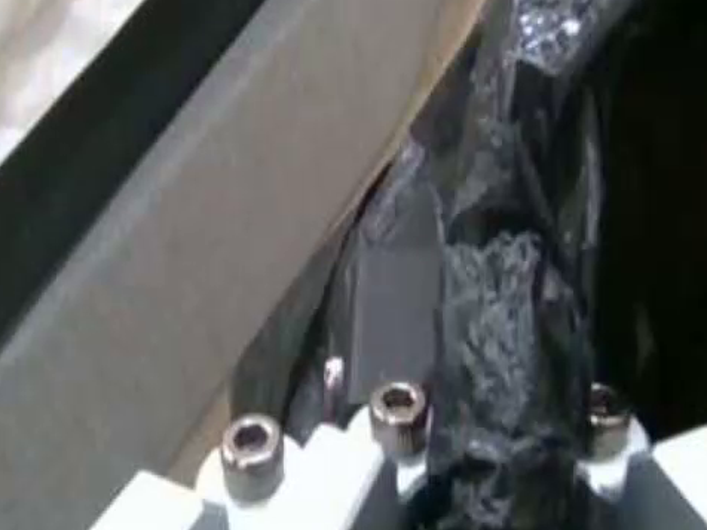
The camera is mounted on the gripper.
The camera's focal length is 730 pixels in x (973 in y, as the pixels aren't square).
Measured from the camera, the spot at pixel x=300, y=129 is 0.630 metres away.
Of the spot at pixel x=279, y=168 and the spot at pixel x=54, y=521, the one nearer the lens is the spot at pixel x=54, y=521.
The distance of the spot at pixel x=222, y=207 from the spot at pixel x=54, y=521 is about 0.200 metres.
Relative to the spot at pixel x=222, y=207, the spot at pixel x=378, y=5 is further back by 0.153 metres.
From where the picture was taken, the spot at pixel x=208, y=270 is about 0.564 metres away.
